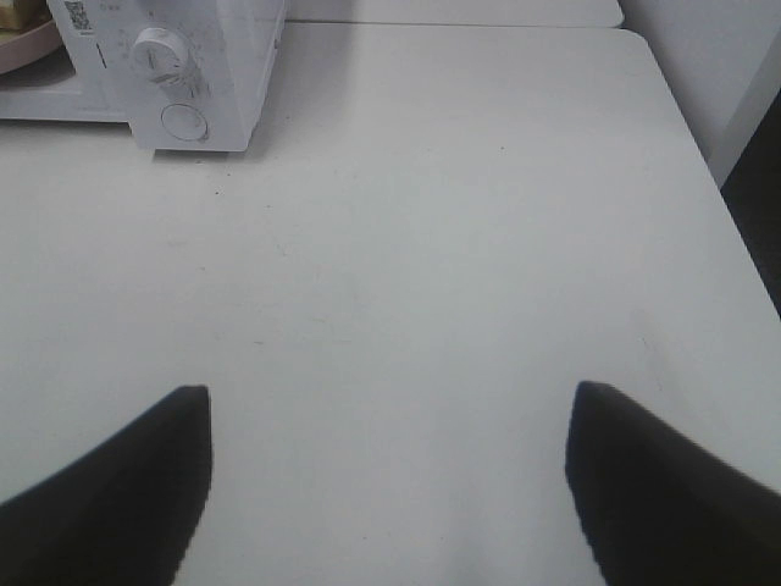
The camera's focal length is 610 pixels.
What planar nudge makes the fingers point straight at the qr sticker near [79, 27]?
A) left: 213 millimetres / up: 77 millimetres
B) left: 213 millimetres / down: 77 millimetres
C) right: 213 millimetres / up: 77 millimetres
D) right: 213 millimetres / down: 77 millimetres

A) left: 213 millimetres / up: 77 millimetres

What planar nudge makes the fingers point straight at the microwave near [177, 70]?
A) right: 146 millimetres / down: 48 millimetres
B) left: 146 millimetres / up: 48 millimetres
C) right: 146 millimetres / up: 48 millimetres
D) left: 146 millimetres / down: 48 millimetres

B) left: 146 millimetres / up: 48 millimetres

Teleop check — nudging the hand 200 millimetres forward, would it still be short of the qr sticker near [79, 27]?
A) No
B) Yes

B) Yes

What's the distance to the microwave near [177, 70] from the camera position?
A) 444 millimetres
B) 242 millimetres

A) 444 millimetres

